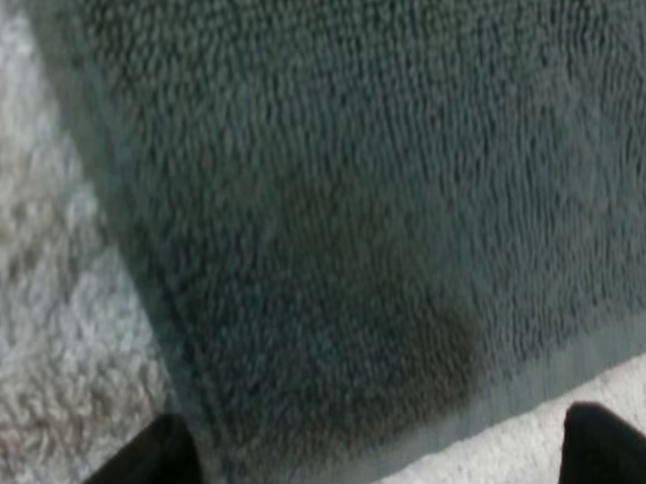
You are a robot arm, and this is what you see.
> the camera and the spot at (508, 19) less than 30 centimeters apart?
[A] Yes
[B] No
A
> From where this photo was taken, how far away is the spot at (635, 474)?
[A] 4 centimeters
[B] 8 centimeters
B
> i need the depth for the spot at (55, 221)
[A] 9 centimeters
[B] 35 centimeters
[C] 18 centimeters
A
